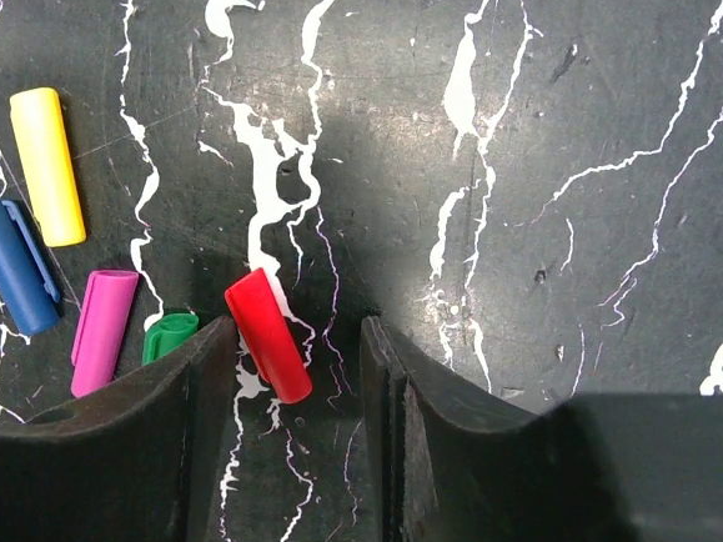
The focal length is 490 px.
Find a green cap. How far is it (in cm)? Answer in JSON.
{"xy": [171, 329], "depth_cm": 14.4}
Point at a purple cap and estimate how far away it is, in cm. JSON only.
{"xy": [111, 287], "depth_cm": 13.9}
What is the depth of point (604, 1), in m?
0.131
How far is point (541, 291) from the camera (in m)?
0.150
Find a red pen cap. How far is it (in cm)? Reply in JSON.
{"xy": [250, 297], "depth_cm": 13.9}
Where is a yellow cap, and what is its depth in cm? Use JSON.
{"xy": [36, 115], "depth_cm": 12.8}
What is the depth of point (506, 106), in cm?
13.7
